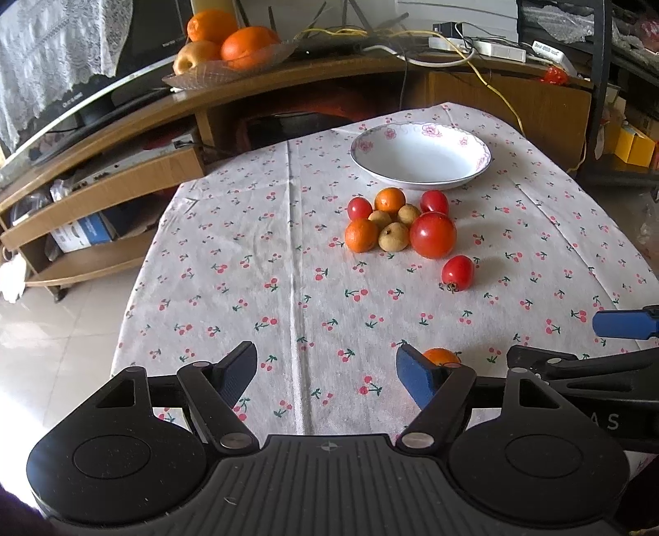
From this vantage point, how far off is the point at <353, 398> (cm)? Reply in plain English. Somewhere near 20.0 centimetres.
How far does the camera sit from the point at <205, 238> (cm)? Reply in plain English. It's 34.4 centimetres away.
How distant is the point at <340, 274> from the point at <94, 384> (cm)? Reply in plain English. The distance is about 64.6 centimetres.
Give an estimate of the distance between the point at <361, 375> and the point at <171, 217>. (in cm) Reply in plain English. 33.7 centimetres or so.
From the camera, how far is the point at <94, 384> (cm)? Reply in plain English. Its depth is about 52.3 centimetres.
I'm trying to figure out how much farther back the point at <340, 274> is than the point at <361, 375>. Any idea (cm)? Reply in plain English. Looks like 6.7 centimetres.
